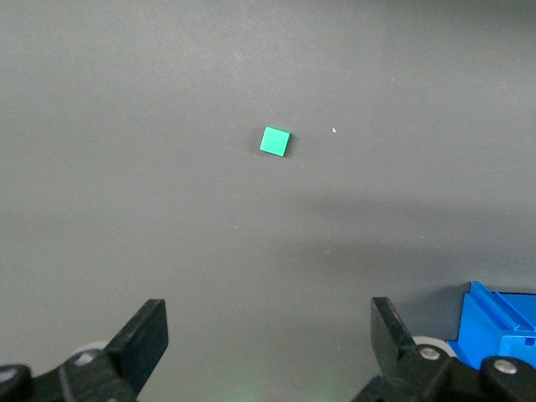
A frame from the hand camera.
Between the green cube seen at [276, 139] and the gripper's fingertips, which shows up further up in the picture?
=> the green cube seen at [276, 139]
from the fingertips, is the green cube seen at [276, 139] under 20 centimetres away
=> no
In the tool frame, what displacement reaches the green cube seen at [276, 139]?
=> left by 1.5 centimetres; up by 10.5 centimetres; forward by 38.5 centimetres
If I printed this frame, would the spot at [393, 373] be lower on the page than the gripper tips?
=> yes
